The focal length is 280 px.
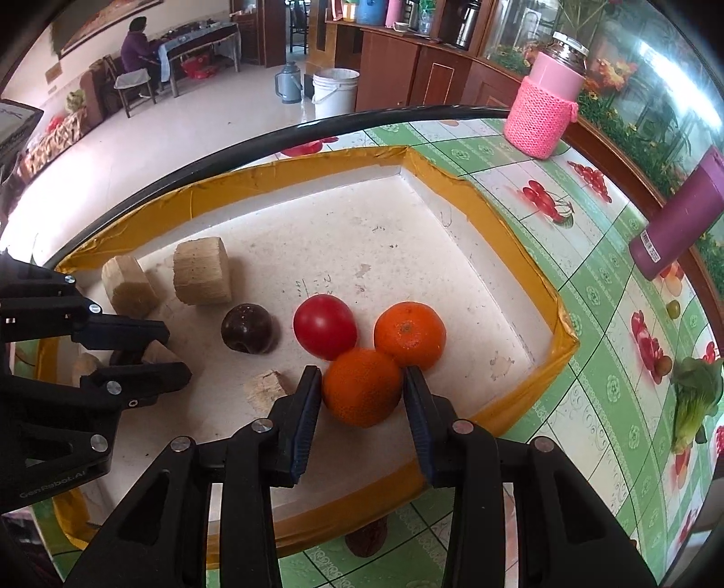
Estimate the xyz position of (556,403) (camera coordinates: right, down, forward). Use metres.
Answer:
(0.127, 0.065, 0.138)

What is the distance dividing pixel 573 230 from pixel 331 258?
0.817ft

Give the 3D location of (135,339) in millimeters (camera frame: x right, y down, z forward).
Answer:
(-118, 19, 110)

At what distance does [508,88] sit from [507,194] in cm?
105.5

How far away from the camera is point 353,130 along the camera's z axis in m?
0.250

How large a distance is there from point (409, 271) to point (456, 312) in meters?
0.038

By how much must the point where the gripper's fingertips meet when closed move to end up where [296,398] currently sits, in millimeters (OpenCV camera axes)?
(-24, -2, -35)

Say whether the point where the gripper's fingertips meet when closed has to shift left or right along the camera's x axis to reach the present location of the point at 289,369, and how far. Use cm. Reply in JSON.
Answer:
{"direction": "left", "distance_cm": 3.7}

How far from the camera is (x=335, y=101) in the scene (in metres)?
1.391

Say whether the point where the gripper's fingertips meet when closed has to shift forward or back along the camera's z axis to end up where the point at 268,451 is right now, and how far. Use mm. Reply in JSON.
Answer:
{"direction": "back", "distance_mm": 59}

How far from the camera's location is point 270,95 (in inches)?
73.17

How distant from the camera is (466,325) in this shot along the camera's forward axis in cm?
15.6

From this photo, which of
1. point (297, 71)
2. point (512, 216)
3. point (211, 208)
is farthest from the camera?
point (297, 71)

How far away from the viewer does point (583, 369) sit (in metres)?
0.150

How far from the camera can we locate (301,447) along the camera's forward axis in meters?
0.077

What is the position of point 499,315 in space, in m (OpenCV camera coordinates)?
(0.089, 0.009, 0.161)

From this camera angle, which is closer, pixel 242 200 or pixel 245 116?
pixel 242 200

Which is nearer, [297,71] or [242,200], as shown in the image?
[242,200]

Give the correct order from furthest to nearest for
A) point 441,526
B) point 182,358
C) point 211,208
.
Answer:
point 211,208
point 182,358
point 441,526

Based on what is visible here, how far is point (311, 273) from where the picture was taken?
0.164 metres

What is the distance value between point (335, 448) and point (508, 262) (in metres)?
0.138

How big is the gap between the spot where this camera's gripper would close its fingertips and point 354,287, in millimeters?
55

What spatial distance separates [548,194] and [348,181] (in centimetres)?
22.6

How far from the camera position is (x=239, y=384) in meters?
0.130

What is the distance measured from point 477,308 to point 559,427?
9.9 centimetres

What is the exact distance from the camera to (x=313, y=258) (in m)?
0.168

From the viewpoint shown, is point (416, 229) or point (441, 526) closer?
point (441, 526)
